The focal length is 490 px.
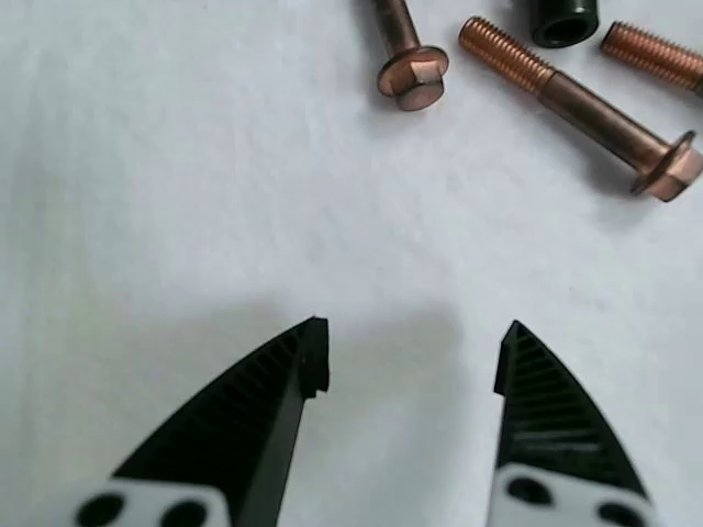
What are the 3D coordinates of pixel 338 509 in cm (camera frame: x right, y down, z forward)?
(-0.3, 6.5, 13.0)

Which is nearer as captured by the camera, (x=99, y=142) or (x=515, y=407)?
(x=515, y=407)

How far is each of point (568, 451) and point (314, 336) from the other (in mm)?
58

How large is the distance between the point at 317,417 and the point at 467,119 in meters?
0.09

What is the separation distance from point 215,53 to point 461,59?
0.07 m

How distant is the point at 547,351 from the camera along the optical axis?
116mm

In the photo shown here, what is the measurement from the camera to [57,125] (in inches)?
5.98

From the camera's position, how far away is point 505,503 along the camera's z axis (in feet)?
0.24

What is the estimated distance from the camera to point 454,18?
147 mm

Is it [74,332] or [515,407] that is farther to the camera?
[74,332]

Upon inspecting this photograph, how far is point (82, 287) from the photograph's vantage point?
0.14 m

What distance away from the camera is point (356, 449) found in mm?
132

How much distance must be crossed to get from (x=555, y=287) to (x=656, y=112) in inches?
2.26

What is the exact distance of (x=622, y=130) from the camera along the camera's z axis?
5.15 inches

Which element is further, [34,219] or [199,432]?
[34,219]

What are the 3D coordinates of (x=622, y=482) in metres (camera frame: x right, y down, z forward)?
(0.043, 0.035, 0.079)

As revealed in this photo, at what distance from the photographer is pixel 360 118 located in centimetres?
14.5

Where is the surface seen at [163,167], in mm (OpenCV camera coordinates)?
(-56, -28, 148)

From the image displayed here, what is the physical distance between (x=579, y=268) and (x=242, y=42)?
0.12 meters

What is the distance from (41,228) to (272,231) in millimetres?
70

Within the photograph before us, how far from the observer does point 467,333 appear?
13.4cm
